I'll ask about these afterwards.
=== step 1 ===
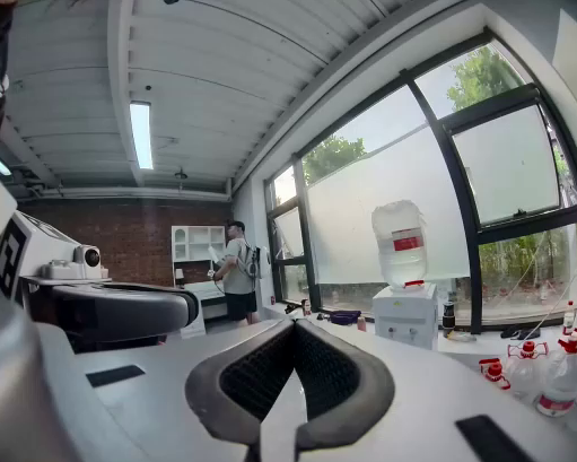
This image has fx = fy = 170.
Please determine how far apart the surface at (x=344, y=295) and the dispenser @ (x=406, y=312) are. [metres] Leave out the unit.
1.17
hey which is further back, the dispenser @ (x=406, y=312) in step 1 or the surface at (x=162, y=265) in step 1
surface at (x=162, y=265) in step 1
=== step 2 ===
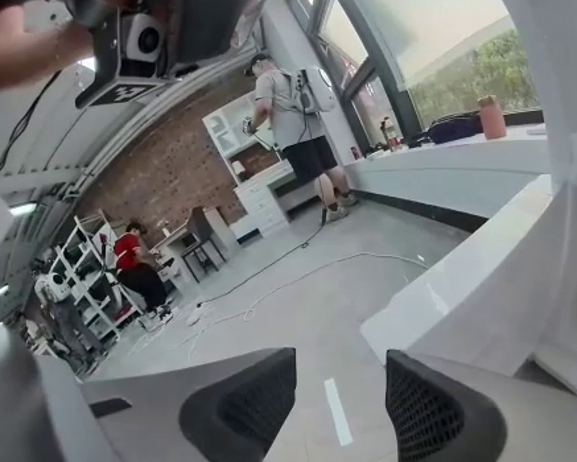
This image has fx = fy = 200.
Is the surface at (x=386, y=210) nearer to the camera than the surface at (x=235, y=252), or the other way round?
surface at (x=386, y=210)
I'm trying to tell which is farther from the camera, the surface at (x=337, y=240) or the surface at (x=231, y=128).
surface at (x=231, y=128)
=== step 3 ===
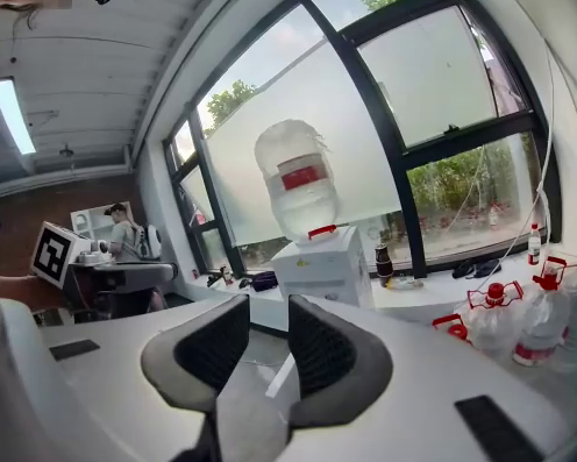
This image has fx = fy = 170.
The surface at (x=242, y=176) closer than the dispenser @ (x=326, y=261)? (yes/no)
No
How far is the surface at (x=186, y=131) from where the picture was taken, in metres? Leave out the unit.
1.90
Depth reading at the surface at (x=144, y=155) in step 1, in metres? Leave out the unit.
1.77
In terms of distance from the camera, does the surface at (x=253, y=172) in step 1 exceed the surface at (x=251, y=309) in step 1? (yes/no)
Yes
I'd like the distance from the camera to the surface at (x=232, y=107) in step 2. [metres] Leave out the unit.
2.78
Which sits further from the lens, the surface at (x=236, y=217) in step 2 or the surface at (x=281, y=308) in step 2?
surface at (x=236, y=217) in step 2
